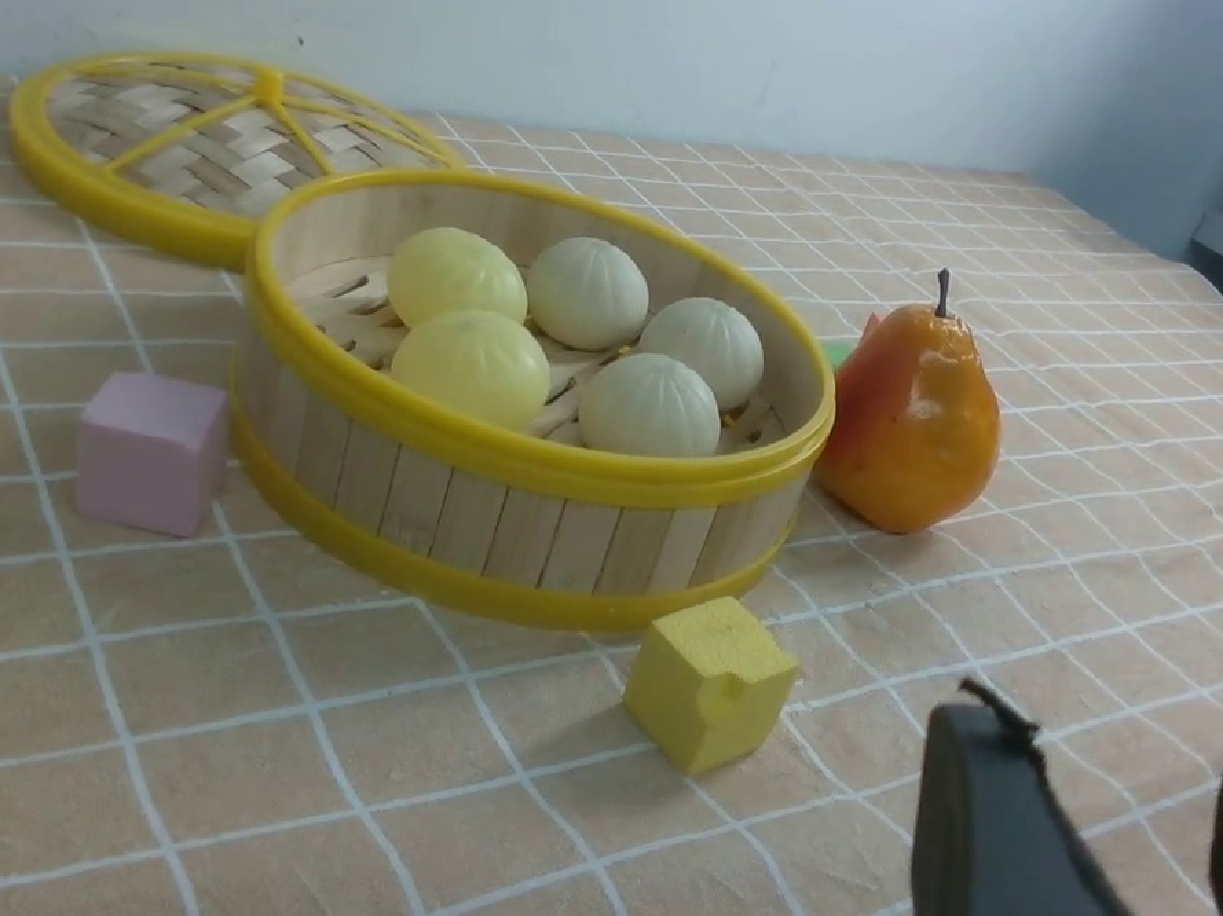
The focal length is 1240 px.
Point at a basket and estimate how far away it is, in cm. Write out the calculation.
Position in the image: (548, 534)
Opposite edges: (252, 319), (802, 491)
Apparent size = sqrt((802 - 252)^2 + (491 - 319)^2) = 576 px
Actual size: about 19.4 cm
Depth = focal length * actual size / apparent size = 1240 * 19.4 / 576 = 41.8 cm
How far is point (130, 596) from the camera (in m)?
0.36
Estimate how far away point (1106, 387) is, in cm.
74.7
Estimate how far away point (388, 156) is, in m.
0.63
